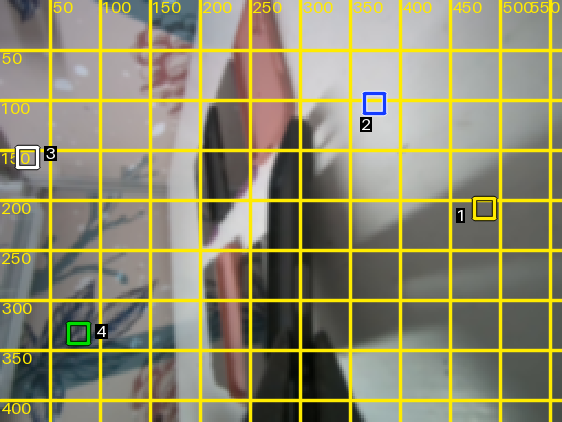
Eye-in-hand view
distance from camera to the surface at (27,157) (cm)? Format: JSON {"result_cm": 73.1}
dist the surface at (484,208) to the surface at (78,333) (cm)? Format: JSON {"result_cm": 92.7}
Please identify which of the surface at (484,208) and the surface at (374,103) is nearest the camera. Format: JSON {"result": "surface at (484,208)"}
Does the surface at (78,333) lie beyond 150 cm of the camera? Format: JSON {"result": false}
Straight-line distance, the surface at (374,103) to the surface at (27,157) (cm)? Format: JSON {"result_cm": 97.7}
